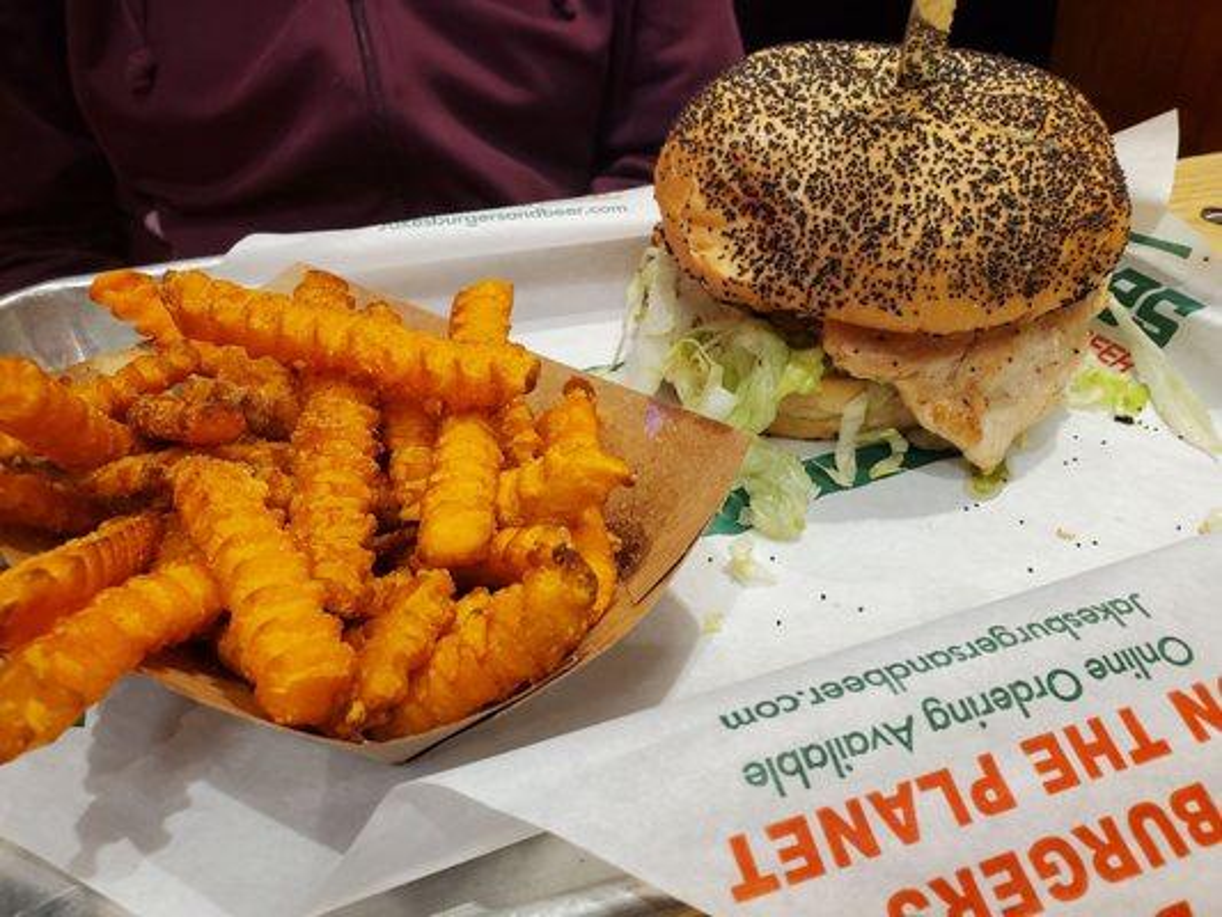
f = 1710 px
**Please, the length of the poppy seed bun at (890, 191)? (Unit: millimetres) Number only.**
110

**How about the sweet potato fry at (349, 345), does it exceed 30 millimeters across? Reply YES or NO.**
NO

**From the image, estimate how long the sweet potato fry at (349, 345) really is. (Unit: millimetres) Number only.**
80

